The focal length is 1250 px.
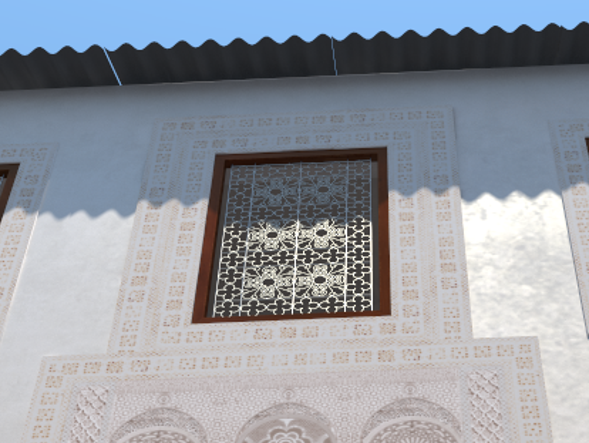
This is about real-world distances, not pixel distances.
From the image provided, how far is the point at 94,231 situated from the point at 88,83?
44.0 inches

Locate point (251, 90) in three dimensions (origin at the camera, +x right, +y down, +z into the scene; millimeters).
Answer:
(-168, -512, 5214)

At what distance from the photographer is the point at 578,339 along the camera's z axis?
385cm

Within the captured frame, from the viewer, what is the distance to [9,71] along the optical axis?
5.33 metres

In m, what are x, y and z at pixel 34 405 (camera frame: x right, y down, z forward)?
(-0.79, 0.56, 3.83)

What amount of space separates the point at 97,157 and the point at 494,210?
60.4 inches

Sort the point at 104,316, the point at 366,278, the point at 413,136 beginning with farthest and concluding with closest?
the point at 366,278 → the point at 413,136 → the point at 104,316

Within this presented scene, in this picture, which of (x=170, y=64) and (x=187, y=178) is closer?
(x=187, y=178)

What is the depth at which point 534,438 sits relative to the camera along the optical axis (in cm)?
352

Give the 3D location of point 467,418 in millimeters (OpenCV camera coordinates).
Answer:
(506, 569, 3609)

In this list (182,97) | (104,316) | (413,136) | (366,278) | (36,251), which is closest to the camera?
(104,316)

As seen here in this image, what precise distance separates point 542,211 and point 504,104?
0.71 metres

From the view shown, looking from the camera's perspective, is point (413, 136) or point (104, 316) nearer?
point (104, 316)

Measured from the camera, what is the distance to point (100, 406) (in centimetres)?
380

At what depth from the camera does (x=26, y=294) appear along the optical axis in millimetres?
4279

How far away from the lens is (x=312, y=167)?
4.87 metres

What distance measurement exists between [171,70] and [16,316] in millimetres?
1529

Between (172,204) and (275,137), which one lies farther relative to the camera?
(275,137)

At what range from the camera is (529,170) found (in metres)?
4.60

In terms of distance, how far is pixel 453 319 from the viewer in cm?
397

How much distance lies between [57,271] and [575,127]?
199 cm

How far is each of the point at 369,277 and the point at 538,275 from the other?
180cm

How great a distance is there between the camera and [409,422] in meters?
3.62
